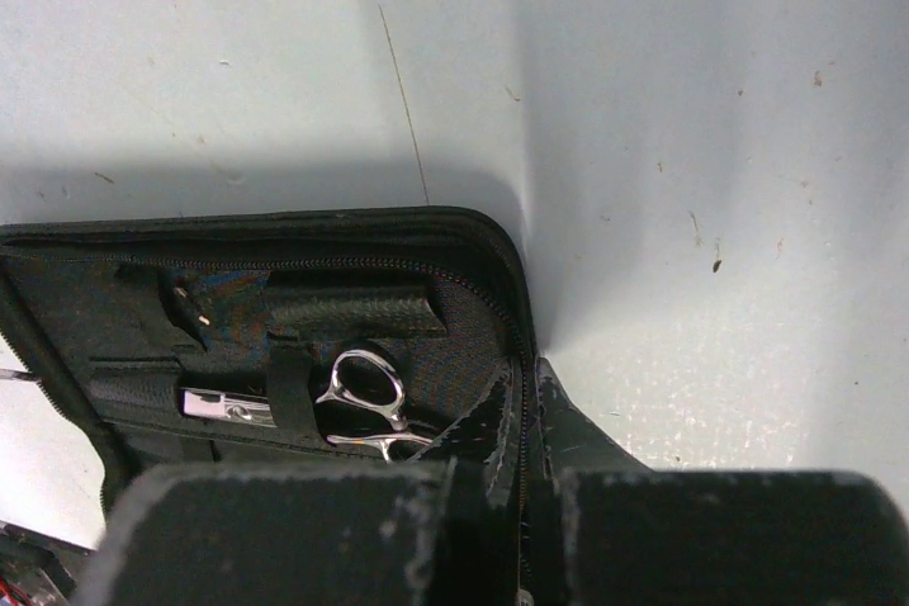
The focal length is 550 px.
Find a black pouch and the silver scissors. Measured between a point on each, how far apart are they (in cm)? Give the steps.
Black pouch: at (159, 313), depth ≈ 18.1 cm
Silver scissors: at (339, 393), depth ≈ 17.1 cm
Offset in the image plane ≈ 6.9 cm
Depth offset = 18.1 - 17.1 = 1.0 cm
Distance = √(offset in the image plane² + depth offset²) = √(6.9² + 1.0²) = 7.0 cm
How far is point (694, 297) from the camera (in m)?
0.132
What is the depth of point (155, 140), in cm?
16.7
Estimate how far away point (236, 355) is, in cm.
18.5
